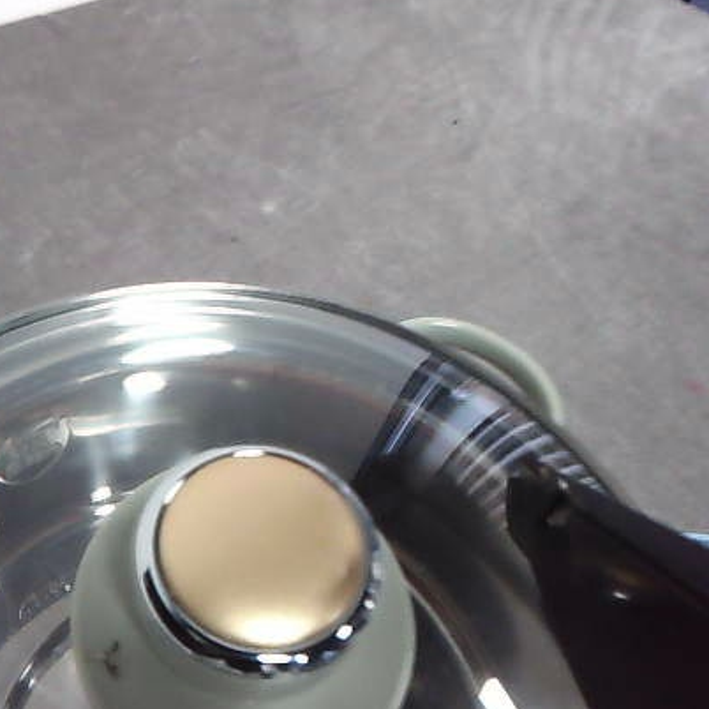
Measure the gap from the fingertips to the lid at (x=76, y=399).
119mm
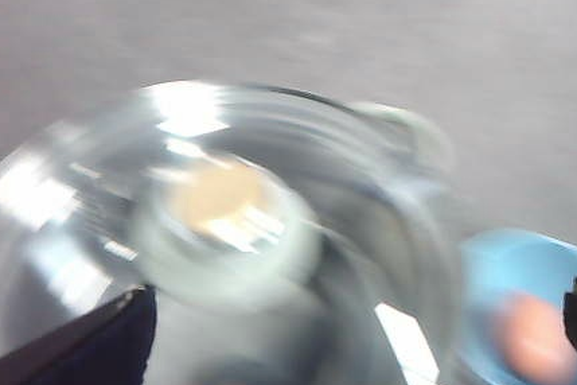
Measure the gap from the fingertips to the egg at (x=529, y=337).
288mm
